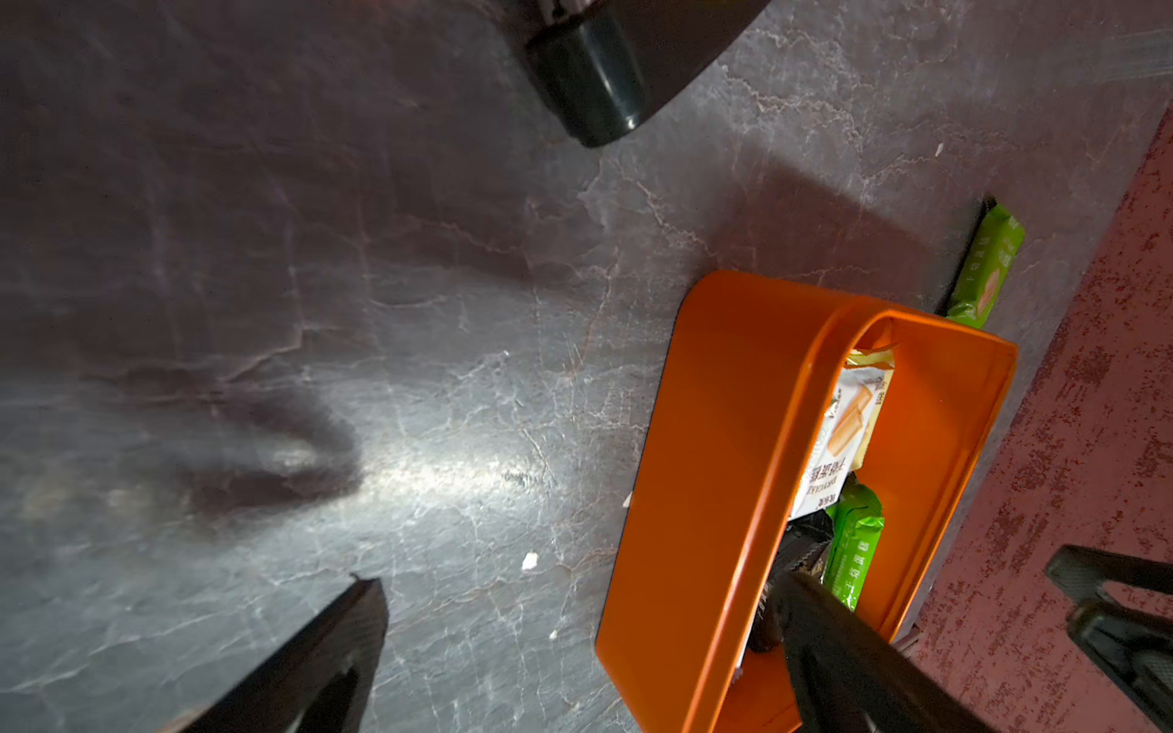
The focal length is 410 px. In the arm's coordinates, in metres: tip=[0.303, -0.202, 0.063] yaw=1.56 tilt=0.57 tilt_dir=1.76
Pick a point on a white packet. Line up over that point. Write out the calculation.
White packet: at (861, 380)
Spot straight below the gripper: (499, 475)
Error right in the image ≈ 0.153 m
Error up in the image ≈ 0.010 m
Image right, in the arm's axes = (cos(yaw), sin(yaw)) = (cos(1.56), sin(1.56)) = (0.011, 1.000)
Image up, in the arm's axes = (-sin(yaw), cos(yaw)) = (-1.000, 0.011)
Move = error right × image right + error up × image up = 0.153 × (0.011, 1.000) + 0.010 × (-1.000, 0.011) = (-0.008, 0.153) m
New position = tip + move = (0.303, -0.202) + (-0.008, 0.153) = (0.295, -0.049) m
Length of the move = √((-0.008)² + 0.153²) = 0.153 m
Already lined up (within 0.02 m)? 0.153 ≥ 0.02, so no
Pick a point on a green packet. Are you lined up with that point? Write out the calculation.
Green packet: at (999, 235)
Spot straight below the gripper: (499, 475)
Error right in the image ≈ 0.343 m
Error up in the image ≈ 0.057 m
Image right, in the arm's axes = (cos(yaw), sin(yaw)) = (cos(1.56), sin(1.56)) = (0.011, 1.000)
Image up, in the arm's axes = (-sin(yaw), cos(yaw)) = (-1.000, 0.011)
Move = error right × image right + error up × image up = 0.343 × (0.011, 1.000) + 0.057 × (-1.000, 0.011) = (-0.053, 0.344) m
New position = tip + move = (0.303, -0.202) + (-0.053, 0.344) = (0.250, 0.142) m
Length of the move = √((-0.053)² + 0.344²) = 0.348 m
Lined up (within 0.02 m)? 0.348 ≥ 0.02, so no
